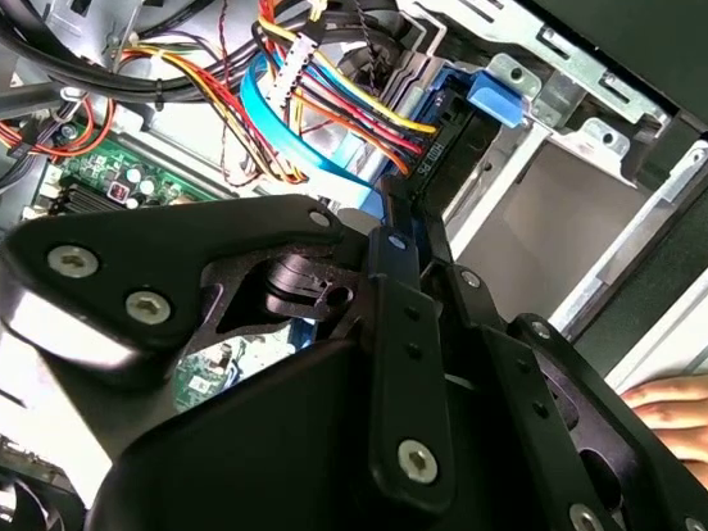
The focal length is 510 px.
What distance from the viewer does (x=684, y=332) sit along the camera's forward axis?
0.368 meters

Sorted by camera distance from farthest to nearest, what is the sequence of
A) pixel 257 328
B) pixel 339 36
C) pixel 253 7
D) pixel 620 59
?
pixel 253 7 > pixel 339 36 > pixel 620 59 > pixel 257 328

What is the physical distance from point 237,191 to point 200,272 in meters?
0.240

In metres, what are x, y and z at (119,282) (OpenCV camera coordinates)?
(-0.033, 0.002, 0.072)

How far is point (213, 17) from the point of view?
279 mm

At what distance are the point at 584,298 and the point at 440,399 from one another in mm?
109

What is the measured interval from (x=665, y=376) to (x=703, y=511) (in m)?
0.351

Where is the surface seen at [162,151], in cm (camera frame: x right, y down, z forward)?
(-11.6, -6.9, 30.6)

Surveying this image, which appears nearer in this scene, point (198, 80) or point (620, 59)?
point (620, 59)

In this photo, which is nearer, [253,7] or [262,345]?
[253,7]

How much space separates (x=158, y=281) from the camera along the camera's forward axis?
0.075 metres

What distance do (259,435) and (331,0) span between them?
0.204 m

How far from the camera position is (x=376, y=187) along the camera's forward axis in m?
0.157

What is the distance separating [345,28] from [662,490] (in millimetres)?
206

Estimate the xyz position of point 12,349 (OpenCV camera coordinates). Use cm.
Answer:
(-4.7, 1.2, 7.1)

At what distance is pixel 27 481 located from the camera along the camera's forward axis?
33.9 centimetres

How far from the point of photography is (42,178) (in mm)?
306

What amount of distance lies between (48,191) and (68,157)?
2.6cm

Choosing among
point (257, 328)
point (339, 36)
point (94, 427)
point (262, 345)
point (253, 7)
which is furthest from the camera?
point (262, 345)

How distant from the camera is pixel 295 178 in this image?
0.262 metres

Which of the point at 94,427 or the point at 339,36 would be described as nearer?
the point at 94,427

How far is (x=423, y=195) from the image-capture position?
0.161 m

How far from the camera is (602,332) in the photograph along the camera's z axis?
16.4cm
